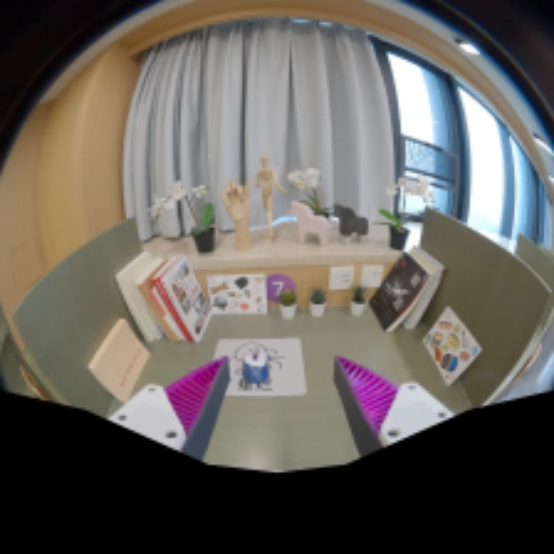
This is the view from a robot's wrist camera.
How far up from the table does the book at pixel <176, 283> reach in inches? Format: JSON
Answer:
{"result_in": 9.4}
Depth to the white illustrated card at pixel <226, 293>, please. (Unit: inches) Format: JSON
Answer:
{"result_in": 29.9}
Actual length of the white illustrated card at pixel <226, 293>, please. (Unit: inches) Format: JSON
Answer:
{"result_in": 8.2}
